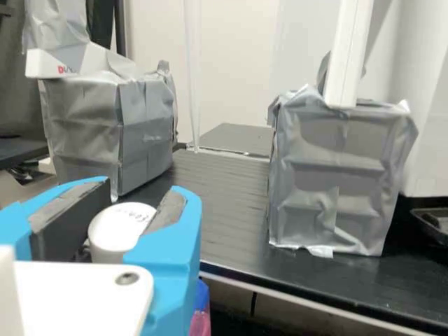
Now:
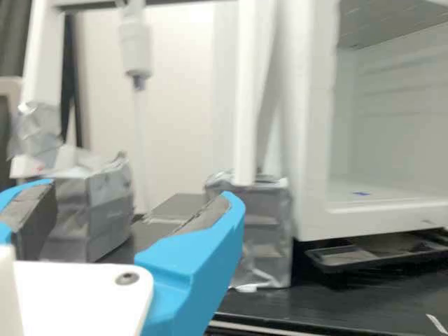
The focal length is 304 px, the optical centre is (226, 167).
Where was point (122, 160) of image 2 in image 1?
[163, 72]
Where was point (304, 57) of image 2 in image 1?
out of view
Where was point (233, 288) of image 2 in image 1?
[303, 247]
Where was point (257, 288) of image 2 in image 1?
[335, 253]
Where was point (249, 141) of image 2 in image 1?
[360, 35]
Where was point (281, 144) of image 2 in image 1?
[393, 53]
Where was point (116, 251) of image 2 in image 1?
[154, 182]
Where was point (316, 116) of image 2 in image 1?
out of view
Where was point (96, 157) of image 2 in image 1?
[132, 65]
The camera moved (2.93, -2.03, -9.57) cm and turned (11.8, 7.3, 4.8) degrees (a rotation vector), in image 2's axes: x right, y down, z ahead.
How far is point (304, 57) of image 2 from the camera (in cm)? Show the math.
Same point in image 1: out of view, so can't triangulate
Depth ≈ 33.3 cm
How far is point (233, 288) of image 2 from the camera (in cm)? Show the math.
Same point in image 1: (303, 247)
Lens distortion: small
Corrected for the turn = (303, 247) rotated by (-11.8, -7.3, -4.8) degrees = (276, 310)
Parallax in x = 276 - 233 = 43 px
Pixels from centre = 276 - 226 = 50 px
Depth = (focal length × move right - pixels from centre × move ahead) / parallax = (304 × 2.93 - 50 × (-9.57)) / 43 = (890.72 - (-478.5)) / 43 = 1369.22 / 43 = 31.8 cm
